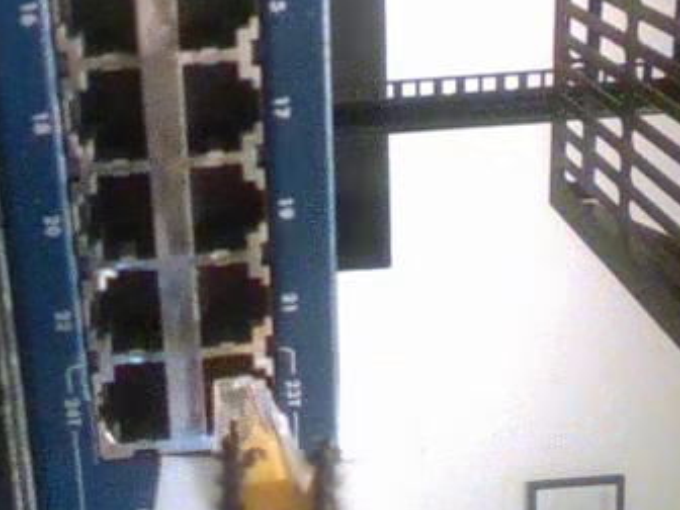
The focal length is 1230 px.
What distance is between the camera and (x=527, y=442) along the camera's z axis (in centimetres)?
366.2

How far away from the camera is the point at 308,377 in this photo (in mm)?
175

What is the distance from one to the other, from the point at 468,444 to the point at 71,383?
3534 millimetres

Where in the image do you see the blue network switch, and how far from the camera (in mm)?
[3,41], 152 mm

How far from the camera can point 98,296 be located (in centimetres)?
16.8

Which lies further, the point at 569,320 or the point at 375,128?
the point at 569,320

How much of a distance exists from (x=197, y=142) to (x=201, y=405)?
0.038 m

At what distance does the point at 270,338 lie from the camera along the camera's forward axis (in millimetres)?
173

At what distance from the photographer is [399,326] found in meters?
3.224

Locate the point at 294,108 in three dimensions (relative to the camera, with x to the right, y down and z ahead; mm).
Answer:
(-6, -19, 161)

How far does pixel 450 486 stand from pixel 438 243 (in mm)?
873

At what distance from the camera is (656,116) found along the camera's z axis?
47.0 cm

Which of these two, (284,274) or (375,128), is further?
(375,128)

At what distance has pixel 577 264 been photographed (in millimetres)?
3255

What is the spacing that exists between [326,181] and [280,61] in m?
0.018

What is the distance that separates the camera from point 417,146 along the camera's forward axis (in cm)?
314.9

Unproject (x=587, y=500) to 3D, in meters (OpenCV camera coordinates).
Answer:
(0.748, 0.743, 3.801)

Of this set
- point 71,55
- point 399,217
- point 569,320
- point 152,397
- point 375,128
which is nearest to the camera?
point 71,55
